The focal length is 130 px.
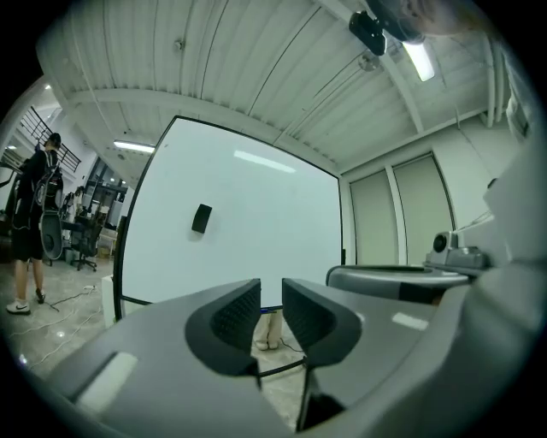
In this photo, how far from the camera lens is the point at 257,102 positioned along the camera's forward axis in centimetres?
127.0

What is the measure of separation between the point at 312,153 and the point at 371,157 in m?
1.022

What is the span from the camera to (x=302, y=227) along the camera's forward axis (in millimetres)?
656

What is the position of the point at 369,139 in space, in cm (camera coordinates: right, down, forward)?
(148.2, -121.2, 154.3)

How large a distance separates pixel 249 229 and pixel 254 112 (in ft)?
5.602

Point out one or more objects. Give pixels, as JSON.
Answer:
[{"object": "person", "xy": [33, 223]}]

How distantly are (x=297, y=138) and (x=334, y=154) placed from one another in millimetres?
755

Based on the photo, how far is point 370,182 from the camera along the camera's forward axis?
6.437ft

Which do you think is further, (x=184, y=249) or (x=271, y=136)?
(x=271, y=136)

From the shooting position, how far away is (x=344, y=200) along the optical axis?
2226 mm

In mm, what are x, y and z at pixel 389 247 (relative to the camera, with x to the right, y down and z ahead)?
(1728, 444, 1526)

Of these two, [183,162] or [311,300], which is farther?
[183,162]

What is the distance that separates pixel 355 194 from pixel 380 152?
872 millimetres

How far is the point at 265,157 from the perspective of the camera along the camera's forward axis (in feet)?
2.086

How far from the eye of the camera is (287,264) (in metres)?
0.579

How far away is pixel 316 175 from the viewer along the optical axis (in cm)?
79.3

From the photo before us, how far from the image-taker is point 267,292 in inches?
20.17

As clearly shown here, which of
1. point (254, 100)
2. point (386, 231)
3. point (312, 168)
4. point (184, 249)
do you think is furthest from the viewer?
point (386, 231)
